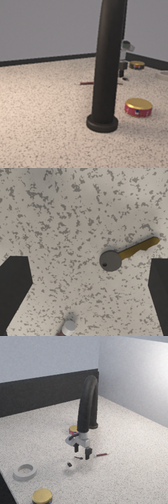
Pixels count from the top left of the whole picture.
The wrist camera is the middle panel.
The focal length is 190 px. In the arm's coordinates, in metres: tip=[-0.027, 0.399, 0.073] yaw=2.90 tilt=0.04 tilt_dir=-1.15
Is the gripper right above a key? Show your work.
Key: pixel (117, 257)
Going straight down, the gripper lands at: (94, 247)
Error right in the image ~ 0.019 m
Error up in the image ~ -0.008 m
Image right, in the arm's axes = (cos(yaw), sin(yaw)) = (cos(2.90), sin(2.90)) = (-0.971, 0.239)
Image up, in the arm's axes = (-sin(yaw), cos(yaw)) = (-0.239, -0.971)
Move = error right * image right + error up * image up = 0.019 * (-0.971, 0.239) + (-0.008) * (-0.239, -0.971) = (-0.017, 0.012) m
Target = tip + move = (-0.027, 0.399) + (-0.017, 0.012) = (-0.044, 0.411) m
Length of the move = sqrt((-0.017)**2 + 0.012**2) = 0.021 m
Lined up (within 0.02 m)? 0.021 >= 0.02, so no
